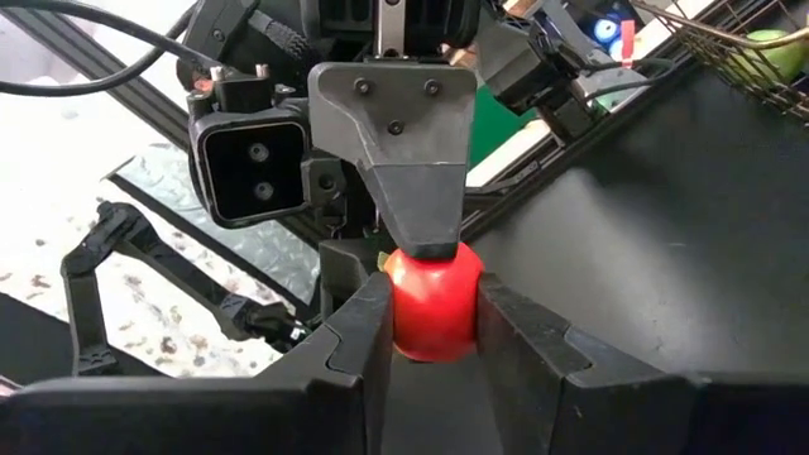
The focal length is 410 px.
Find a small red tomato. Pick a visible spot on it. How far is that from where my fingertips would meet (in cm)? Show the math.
Where the fingertips would meet: pixel (441, 294), depth ≈ 10.9 cm
Small red tomato: pixel (434, 283), depth ≈ 9.6 cm
Forward = object depth - fingertip depth = 9.6 - 10.9 = -1.3 cm
Right of the fingertips ≈ -0.3 cm
Down from the fingertips ≈ -0.5 cm
Distance = √(forward² + right² + down²) = √((-1.3)² + (-0.3)² + (-0.5)²) = 1.4 cm
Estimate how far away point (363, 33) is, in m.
0.16
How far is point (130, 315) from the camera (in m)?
2.12
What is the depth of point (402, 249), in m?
0.10
